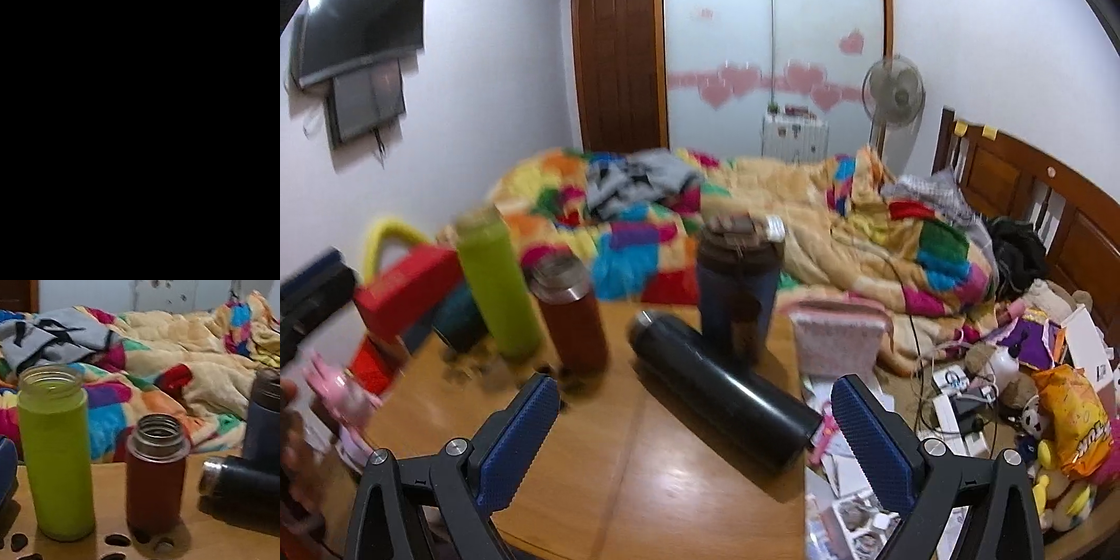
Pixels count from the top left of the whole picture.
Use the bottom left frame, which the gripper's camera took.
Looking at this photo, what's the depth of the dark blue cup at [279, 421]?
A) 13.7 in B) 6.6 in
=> A
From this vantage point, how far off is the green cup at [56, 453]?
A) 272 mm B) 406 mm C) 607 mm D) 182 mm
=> A
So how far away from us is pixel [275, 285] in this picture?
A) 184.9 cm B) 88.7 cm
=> A
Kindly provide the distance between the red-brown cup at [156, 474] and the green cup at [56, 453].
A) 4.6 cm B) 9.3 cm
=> B
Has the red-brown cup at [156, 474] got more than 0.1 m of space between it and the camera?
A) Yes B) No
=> A
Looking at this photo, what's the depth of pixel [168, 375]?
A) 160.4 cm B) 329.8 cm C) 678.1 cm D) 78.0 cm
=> D
